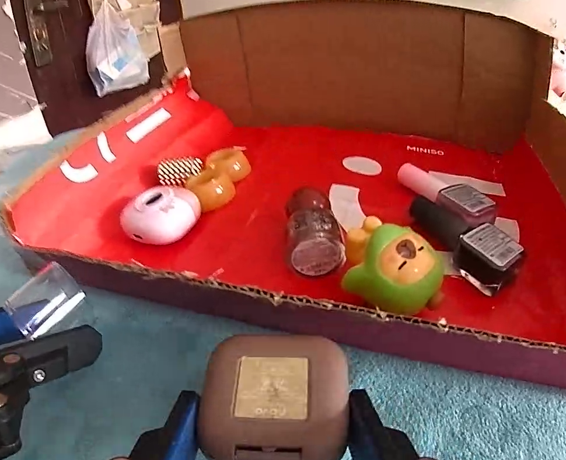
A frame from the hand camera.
Along the depth axis, the surface at column 173, row 56 lies beyond the surface at column 548, row 314 by 19 cm.
The camera sees the surface at column 204, row 102 at a depth of 38 cm.
The distance from the camera to the surface at column 241, row 282 is 19 cm.
